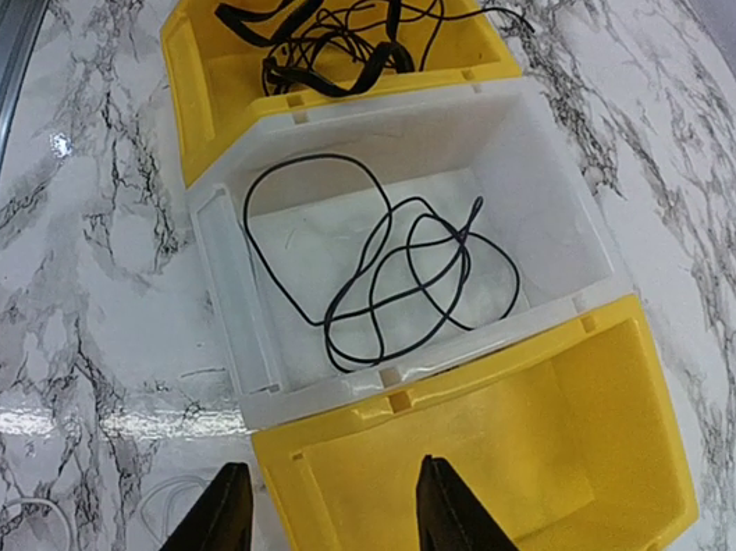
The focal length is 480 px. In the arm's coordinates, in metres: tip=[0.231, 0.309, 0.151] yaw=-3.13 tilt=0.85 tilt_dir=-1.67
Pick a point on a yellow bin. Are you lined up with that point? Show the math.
Yellow bin: pixel (558, 429)
Where the gripper would land if lowered vertically: (305, 459)
Offset right in the picture ≈ 0.146 m
Offset up in the picture ≈ 0.002 m
Picture right, in the arm's axes = (cos(yaw), sin(yaw)) = (cos(-3.13), sin(-3.13)) = (-1.000, -0.012)
Picture up, in the arm's axes = (-sin(yaw), cos(yaw)) = (0.012, -1.000)
Move = offset right × picture right + offset up × picture up = 0.146 × (-1.000, -0.012) + 0.002 × (0.012, -1.000) = (-0.146, -0.004) m
Goal = tip + move = (0.231, 0.309) + (-0.146, -0.004) = (0.085, 0.305) m
Distance to move = √((-0.146)² + (-0.004)²) = 0.146 m
Lined up (within 0.02 m)? 0.146 ≥ 0.02, so no
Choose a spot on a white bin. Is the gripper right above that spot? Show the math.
White bin: pixel (452, 146)
Where the gripper would land if lowered vertically: (305, 459)
Offset right in the picture ≈ 0.082 m
Offset up in the picture ≈ 0.157 m
Picture right, in the arm's axes = (cos(yaw), sin(yaw)) = (cos(-3.13), sin(-3.13)) = (-1.000, -0.012)
Picture up, in the arm's axes = (-sin(yaw), cos(yaw)) = (0.012, -1.000)
Move = offset right × picture right + offset up × picture up = 0.082 × (-1.000, -0.012) + 0.157 × (0.012, -1.000) = (-0.080, -0.158) m
Goal = tip + move = (0.231, 0.309) + (-0.080, -0.158) = (0.151, 0.151) m
Distance to move = √((-0.080)² + (-0.158)²) = 0.177 m
Lined up (within 0.02 m)? 0.177 ≥ 0.02, so no
